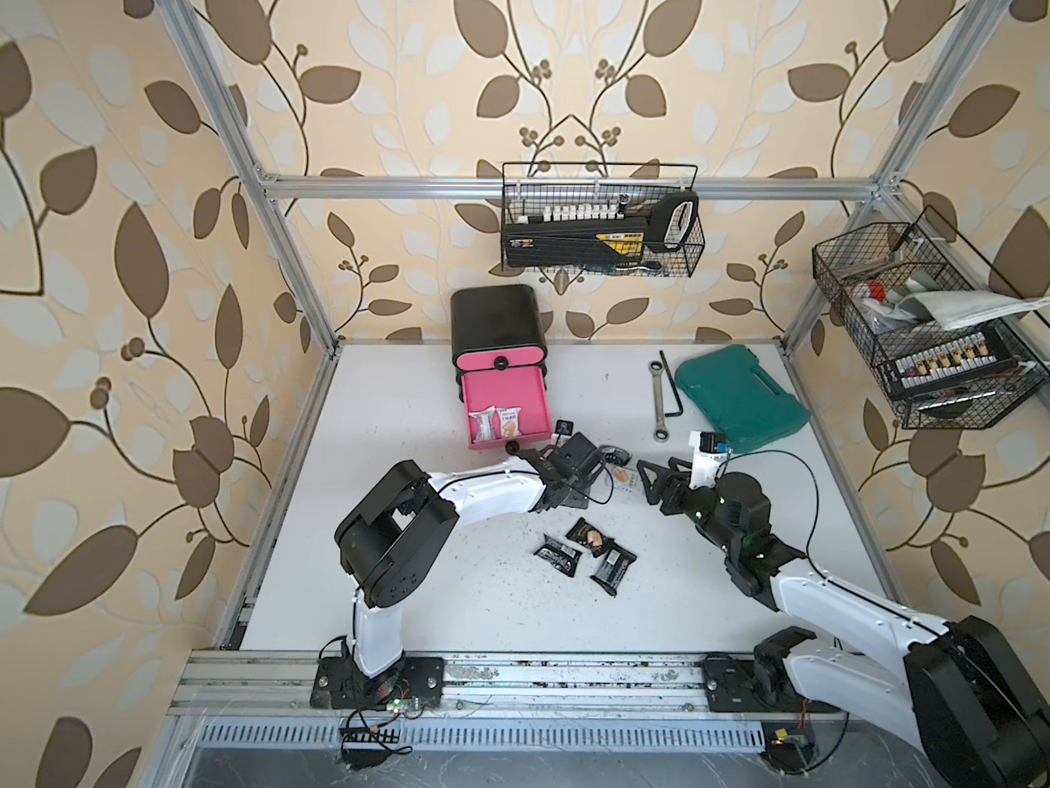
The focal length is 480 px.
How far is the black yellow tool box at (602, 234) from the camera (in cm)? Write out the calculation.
Real span ≈ 10.9 cm
Edges: (599, 203), (606, 266)
Apparent span = √((606 - 599)² + (266 - 203)²) = 63 px
Depth = focal length × real span / apparent span = 480 × 10.9 / 63 = 83.0 cm
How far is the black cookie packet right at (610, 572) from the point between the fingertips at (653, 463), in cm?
20.7
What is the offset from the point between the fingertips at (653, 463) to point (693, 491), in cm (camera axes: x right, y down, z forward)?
3.7, 2.9, -9.9
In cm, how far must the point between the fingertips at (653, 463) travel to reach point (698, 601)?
25.1
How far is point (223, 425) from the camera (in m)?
0.870
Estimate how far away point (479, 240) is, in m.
1.033
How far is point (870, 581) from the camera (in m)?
0.868
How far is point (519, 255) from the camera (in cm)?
86.4
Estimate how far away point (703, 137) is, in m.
0.872
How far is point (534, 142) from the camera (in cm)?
88.6
